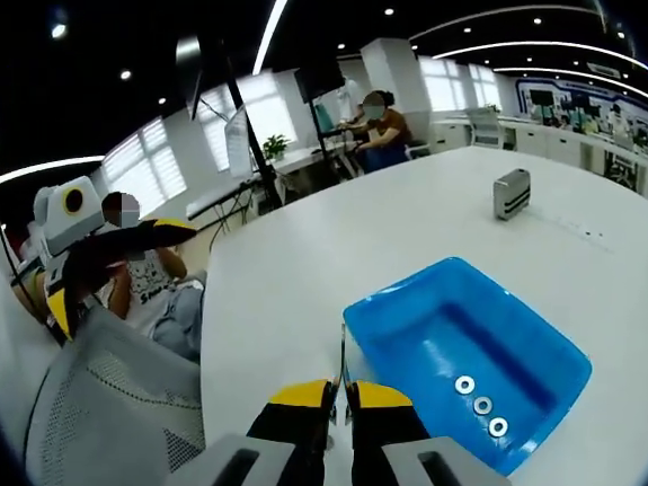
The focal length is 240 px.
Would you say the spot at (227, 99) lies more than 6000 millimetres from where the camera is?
nope
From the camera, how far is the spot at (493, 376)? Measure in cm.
Somewhere near 12.9 centimetres.
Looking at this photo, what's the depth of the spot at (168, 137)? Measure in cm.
Roughly 324.8 centimetres.
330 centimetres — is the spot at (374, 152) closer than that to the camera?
yep
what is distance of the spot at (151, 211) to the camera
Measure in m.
It's roughly 3.503 metres from the lens.
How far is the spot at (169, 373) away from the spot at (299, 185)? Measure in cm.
Around 268.1 centimetres.
